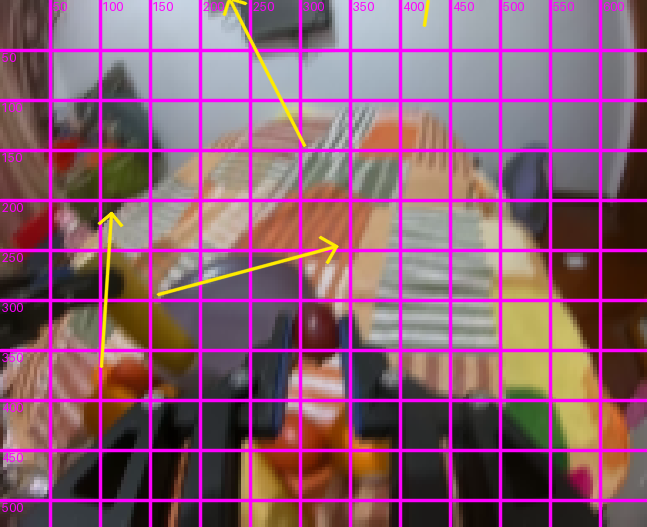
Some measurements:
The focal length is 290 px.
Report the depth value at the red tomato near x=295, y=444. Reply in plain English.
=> Roughly 0.156 m from the viewpoint.
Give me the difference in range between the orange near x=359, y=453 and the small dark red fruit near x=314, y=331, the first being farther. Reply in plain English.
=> The orange near x=359, y=453 sits 0.038 m further back.
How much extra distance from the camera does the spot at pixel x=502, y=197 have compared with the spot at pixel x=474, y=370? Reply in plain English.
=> The gap is 0.292 m.
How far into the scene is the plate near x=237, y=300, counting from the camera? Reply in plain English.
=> That's 0.308 m.
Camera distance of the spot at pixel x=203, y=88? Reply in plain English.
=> Close to 1.201 m.
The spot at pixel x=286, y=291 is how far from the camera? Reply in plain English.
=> Somewhere near 0.303 m.
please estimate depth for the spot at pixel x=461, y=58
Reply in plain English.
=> 0.963 m, roughly.
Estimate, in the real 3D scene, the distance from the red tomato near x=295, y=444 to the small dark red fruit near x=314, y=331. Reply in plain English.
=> roughly 0.100 m
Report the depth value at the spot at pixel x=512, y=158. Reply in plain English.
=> I'd say 1.242 m.
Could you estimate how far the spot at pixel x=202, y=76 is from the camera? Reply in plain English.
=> That's 1.153 m.
